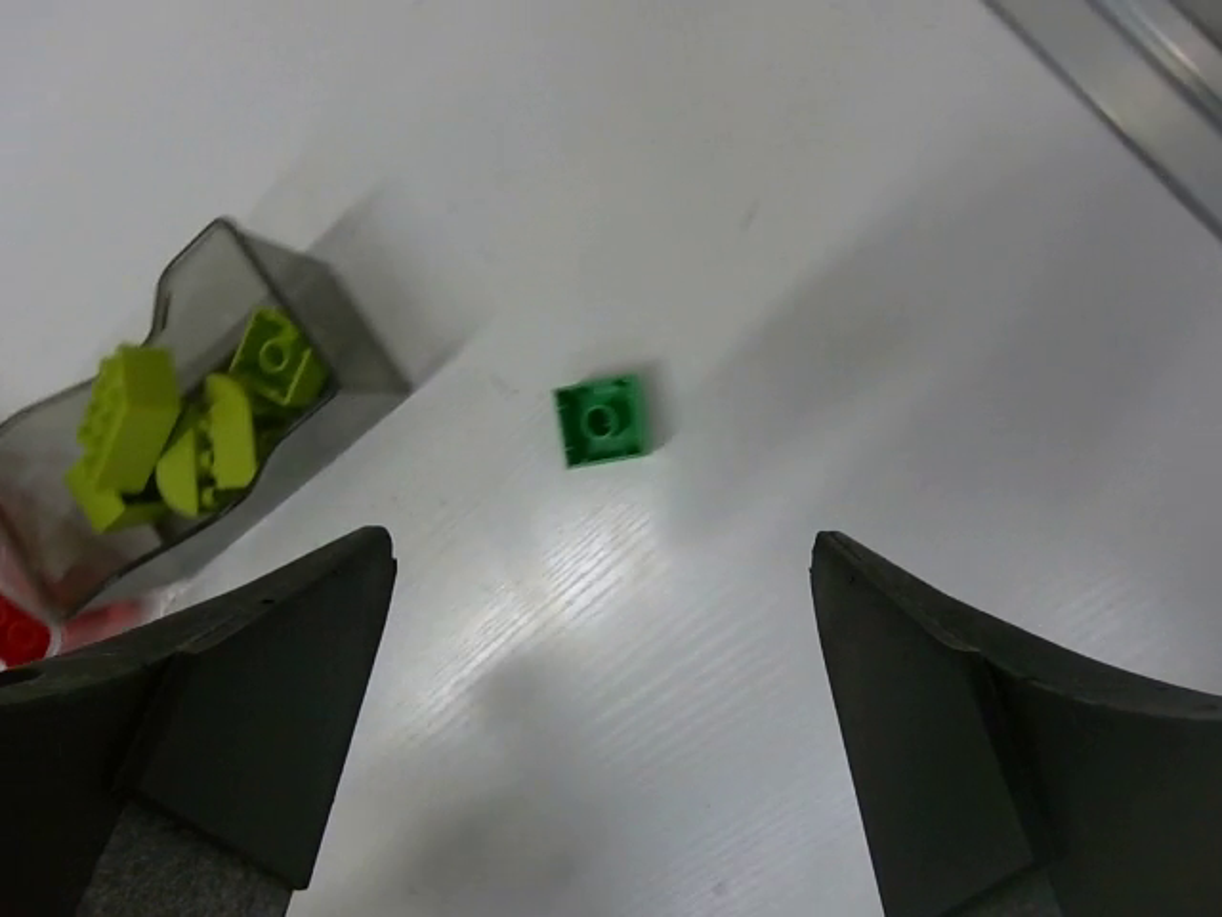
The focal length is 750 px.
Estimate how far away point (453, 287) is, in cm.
32.0
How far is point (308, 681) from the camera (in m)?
0.112
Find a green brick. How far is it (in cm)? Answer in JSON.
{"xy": [134, 409], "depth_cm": 28.4}
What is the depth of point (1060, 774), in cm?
6.3
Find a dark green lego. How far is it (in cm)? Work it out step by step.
Position in the image: (604, 419)
Edge pixels: (559, 429), (646, 412)
Size in the image = √((646 - 559)² + (429 - 412)²) = 89 px
True size ≈ 3.5 cm
Distance from the camera = focal length × true size / size in the image = 750 × 3.5 / 89 = 29.5 cm
